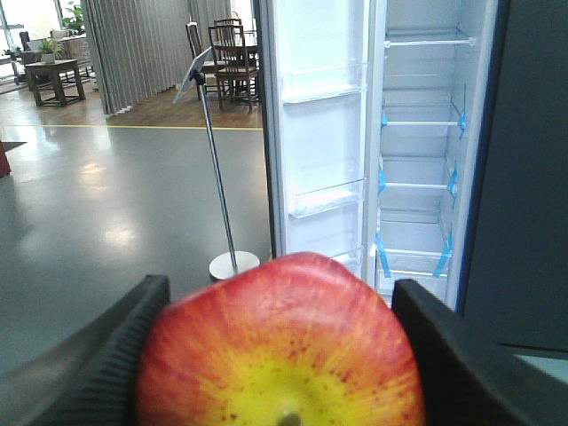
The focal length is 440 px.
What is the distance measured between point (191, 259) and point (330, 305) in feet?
8.200

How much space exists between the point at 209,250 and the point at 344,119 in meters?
1.440

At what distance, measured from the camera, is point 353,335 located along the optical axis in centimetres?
8.9

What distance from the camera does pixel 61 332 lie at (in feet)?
6.570

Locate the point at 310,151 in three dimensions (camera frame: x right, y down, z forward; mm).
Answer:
(91, -151, 1420)

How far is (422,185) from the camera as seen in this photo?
2048 mm

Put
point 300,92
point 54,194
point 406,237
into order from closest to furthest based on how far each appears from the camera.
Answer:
1. point 300,92
2. point 406,237
3. point 54,194

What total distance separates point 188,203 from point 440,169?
6.067ft

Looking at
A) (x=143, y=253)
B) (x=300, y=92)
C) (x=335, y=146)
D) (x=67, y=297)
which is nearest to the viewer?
(x=300, y=92)

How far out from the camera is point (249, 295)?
93 millimetres

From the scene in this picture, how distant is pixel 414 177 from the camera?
2084 millimetres

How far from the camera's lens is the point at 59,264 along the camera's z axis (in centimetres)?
254.2

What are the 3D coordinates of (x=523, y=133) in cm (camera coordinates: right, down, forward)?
(75.7, -20.2, 138.8)

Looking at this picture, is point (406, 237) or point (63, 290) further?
point (63, 290)

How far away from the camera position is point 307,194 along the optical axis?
4.819 ft

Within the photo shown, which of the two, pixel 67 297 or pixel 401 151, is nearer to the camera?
pixel 401 151

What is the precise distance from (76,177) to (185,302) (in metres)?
4.135

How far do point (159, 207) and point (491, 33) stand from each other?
2451 millimetres

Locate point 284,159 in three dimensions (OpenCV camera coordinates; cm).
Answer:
(0.7, -12.1, 137.1)

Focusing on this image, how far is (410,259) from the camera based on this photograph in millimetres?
1821

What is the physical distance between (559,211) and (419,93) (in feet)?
2.470

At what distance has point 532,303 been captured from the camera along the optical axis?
5.337 feet

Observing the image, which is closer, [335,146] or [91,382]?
[91,382]
